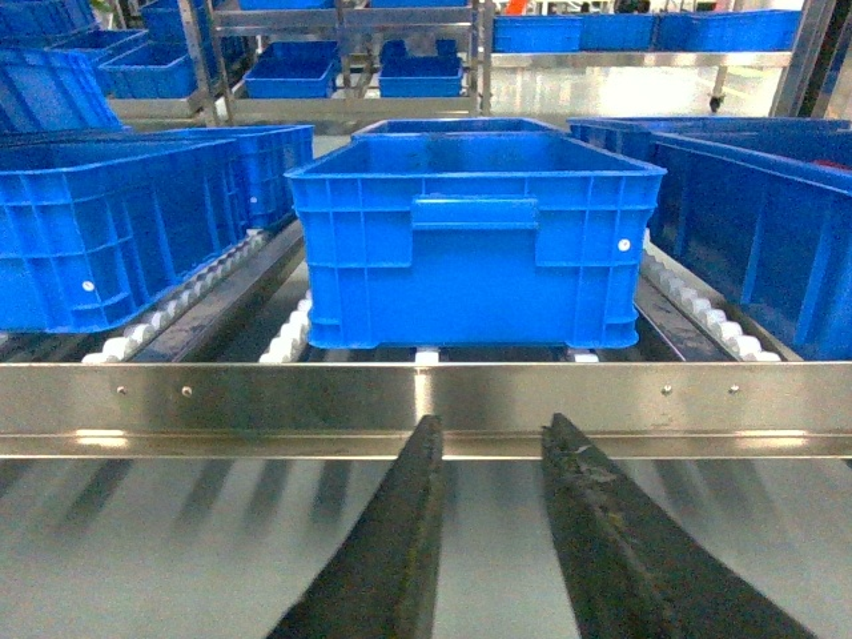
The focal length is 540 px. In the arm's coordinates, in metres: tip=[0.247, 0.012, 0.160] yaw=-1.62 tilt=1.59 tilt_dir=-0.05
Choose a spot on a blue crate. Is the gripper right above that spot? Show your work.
Blue crate: at (473, 240)
Spot straight below the gripper: below the image
Offset right in the image ≈ 0.021 m
Offset up in the image ≈ 0.366 m
Image right, in the arm's axes = (cos(yaw), sin(yaw)) = (cos(-1.62), sin(-1.62)) = (-0.049, -0.999)
Image up, in the arm's axes = (-sin(yaw), cos(yaw)) = (0.999, -0.049)
Move = offset right * image right + offset up * image up = 0.021 * (-0.049, -0.999) + 0.366 * (0.999, -0.049) = (0.365, -0.039) m
Goal = tip + move = (0.247, 0.012) + (0.365, -0.039) = (0.612, -0.027) m
Distance to move = sqrt(0.365^2 + (-0.039)^2) = 0.367 m
Lined up (within 0.02 m)? 0.367 >= 0.02, so no
